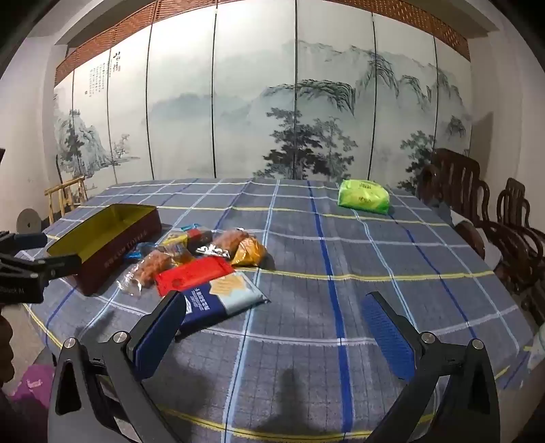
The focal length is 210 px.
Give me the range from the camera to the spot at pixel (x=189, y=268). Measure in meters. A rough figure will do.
0.28 m
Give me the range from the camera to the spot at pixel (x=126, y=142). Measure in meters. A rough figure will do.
1.20 m
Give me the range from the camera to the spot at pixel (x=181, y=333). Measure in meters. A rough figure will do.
0.20 m
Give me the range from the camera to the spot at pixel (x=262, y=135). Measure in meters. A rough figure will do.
1.12 m
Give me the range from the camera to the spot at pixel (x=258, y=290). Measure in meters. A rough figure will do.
0.25 m
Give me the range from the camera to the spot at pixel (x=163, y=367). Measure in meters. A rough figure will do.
0.16 m
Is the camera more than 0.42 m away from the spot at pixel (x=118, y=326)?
no
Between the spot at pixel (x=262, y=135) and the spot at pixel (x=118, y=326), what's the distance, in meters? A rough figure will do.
1.15 m
